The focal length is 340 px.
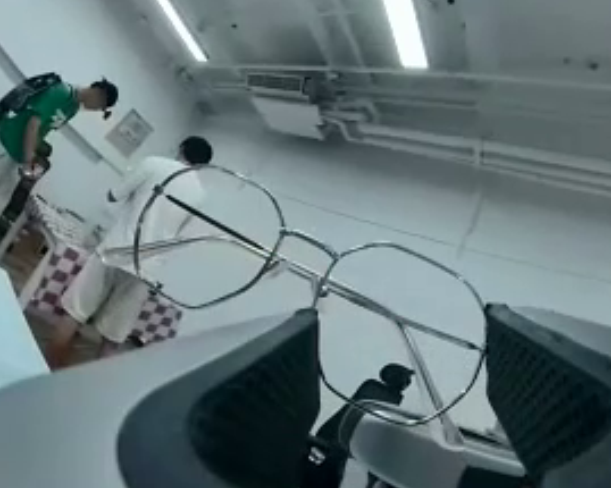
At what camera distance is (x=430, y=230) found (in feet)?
9.608

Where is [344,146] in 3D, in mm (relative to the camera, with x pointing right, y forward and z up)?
(405, 3672, 1067)

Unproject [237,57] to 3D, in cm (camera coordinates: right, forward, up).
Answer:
(-96.7, 400.2, 229.7)

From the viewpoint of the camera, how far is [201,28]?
12.318 ft

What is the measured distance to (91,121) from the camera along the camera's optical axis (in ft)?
12.561

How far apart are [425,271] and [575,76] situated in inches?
84.32

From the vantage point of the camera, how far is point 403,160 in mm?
3322

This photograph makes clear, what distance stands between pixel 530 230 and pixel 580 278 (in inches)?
22.98

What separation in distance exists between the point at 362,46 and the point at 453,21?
3.138 feet

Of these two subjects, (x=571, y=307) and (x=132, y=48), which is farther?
(x=132, y=48)

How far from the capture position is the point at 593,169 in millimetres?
2072

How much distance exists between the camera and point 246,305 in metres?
3.332

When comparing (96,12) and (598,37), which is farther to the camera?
(96,12)

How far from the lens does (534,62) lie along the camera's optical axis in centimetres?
214.1

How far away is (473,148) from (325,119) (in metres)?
1.516

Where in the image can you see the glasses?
(316, 268)

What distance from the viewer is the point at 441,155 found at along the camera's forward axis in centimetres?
290.2
